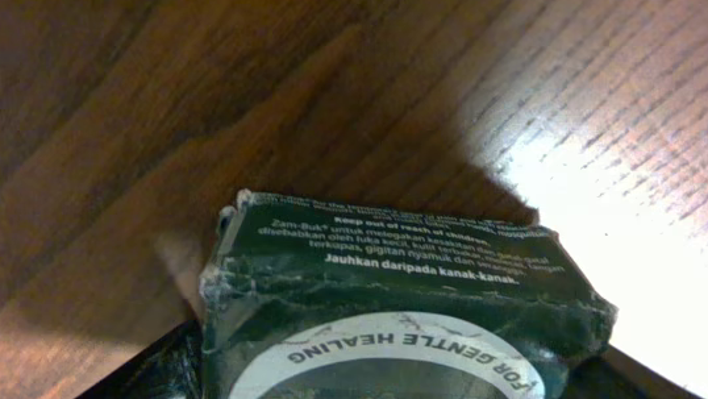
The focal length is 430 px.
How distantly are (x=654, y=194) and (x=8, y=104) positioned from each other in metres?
0.12

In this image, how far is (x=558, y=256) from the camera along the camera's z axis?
0.257ft

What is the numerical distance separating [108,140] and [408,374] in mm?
64

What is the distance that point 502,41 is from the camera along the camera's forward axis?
70 mm

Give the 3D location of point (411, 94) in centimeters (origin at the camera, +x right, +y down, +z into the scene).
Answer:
(1.0, -1.8, 7.3)

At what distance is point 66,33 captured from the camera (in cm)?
6.5

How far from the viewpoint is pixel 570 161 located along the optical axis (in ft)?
0.27

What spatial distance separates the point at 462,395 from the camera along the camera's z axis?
0.228ft

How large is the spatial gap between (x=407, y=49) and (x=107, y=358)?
0.09 metres

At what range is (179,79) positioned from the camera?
70mm

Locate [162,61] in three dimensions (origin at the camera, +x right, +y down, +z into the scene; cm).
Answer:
(-3.1, -2.2, 6.8)

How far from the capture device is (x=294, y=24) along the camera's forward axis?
6.7cm

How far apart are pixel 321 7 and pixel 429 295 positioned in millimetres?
47

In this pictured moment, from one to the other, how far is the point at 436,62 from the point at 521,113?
0.02 metres

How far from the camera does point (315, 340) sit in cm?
6.4

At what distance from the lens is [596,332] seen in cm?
6.7

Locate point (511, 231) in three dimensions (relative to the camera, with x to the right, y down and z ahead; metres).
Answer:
(0.031, 0.006, 0.084)

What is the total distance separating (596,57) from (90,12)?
8.2 centimetres
